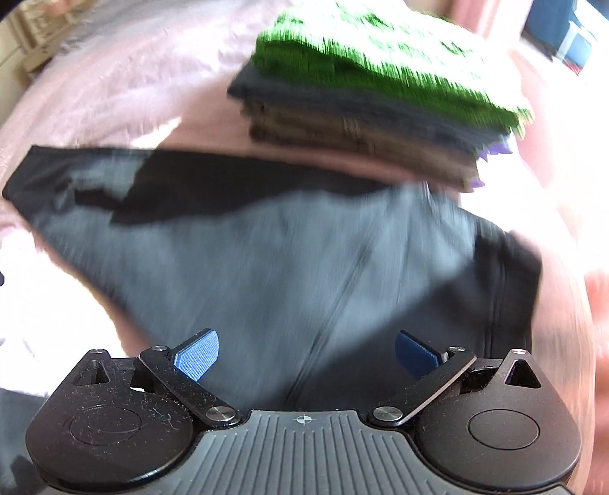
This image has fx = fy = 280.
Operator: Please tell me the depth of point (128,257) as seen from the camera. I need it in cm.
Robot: The camera sees point (128,257) at a depth of 23.0cm.
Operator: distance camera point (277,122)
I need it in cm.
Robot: The depth of point (277,122) is 30.8cm.
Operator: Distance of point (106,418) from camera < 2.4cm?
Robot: no
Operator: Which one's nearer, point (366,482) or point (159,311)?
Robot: Of point (366,482) and point (159,311), nearest the camera position is point (366,482).
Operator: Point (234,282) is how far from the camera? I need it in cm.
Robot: Seen from the camera, point (234,282) lies at a depth of 21.3cm.
